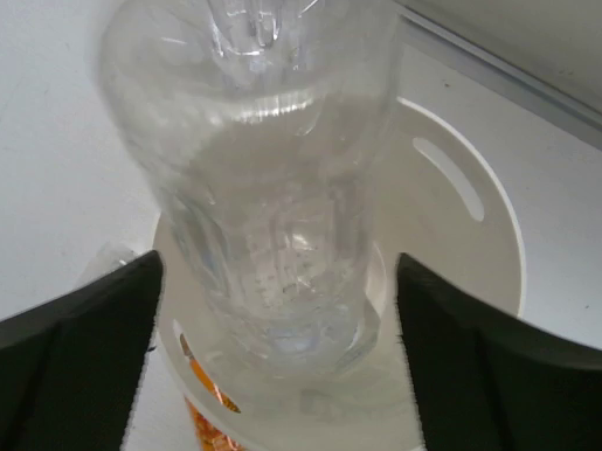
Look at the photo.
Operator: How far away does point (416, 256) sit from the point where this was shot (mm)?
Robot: 337mm
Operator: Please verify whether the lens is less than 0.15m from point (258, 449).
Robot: no
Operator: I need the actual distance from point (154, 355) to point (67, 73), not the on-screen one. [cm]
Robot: 32.4cm
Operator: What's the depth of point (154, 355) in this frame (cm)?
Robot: 45.8cm
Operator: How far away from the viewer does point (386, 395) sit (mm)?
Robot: 287mm
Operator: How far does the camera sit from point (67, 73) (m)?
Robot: 0.499m
